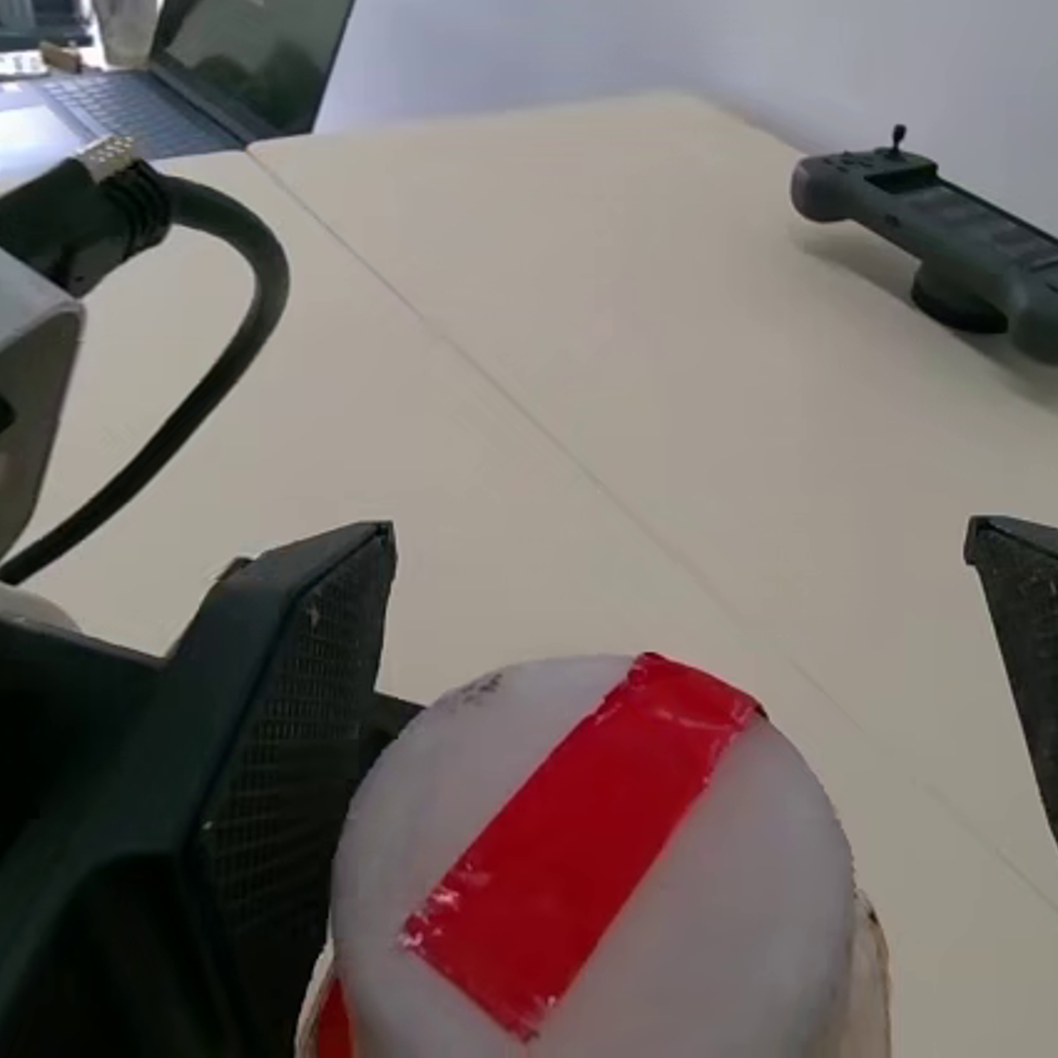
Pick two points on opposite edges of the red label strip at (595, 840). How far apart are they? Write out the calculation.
Actual span ~ 1.1 cm
Edge pixels: (520, 787), (644, 875)
Apparent span = sqrt((644 - 520)**2 + (875 - 787)**2) = 152 px
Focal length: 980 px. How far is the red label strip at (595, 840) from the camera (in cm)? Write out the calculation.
Depth = focal length * actual span / apparent span = 980 * 1.1 / 152 = 7.1 cm
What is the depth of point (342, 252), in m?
0.538
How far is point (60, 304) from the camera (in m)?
0.082
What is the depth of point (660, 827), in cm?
7.4
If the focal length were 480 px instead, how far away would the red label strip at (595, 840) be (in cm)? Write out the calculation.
Depth = focal length * actual span / apparent span = 480 * 1.1 / 152 = 3.5 cm
